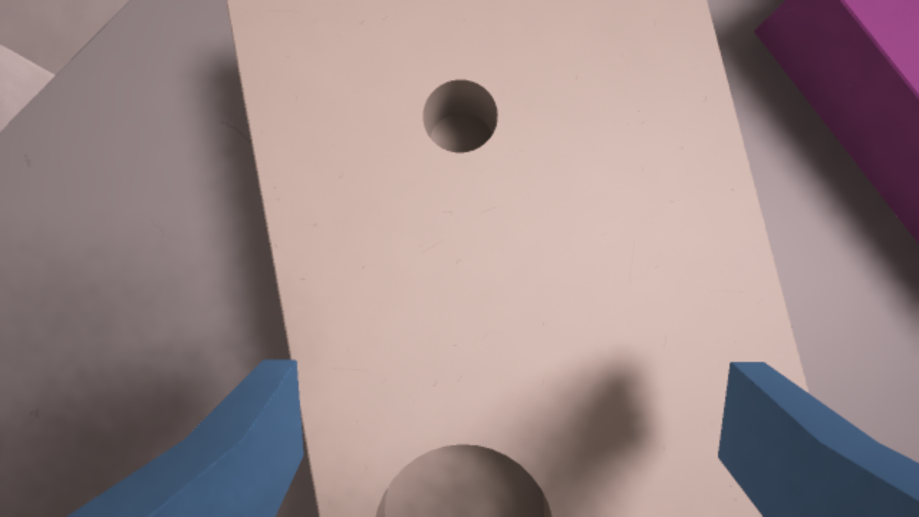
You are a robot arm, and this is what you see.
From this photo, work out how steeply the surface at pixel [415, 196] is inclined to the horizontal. 0 degrees
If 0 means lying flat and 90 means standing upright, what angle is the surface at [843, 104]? 90 degrees
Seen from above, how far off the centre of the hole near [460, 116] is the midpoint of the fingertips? 6.6 centimeters
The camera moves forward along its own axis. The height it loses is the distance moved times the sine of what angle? 85 degrees
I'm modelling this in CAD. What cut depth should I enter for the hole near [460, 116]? 2.3 centimeters
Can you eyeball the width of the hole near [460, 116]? 1.8 centimeters
